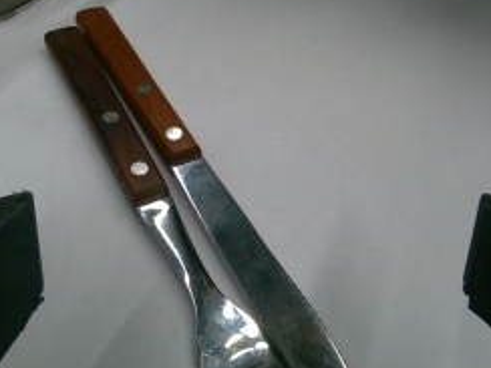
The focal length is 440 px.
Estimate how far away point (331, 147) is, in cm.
17.4
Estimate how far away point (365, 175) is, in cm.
16.7
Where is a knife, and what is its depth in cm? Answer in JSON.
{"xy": [292, 324], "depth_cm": 12.2}
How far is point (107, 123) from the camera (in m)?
0.157
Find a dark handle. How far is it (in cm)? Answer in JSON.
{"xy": [133, 167], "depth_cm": 14.6}
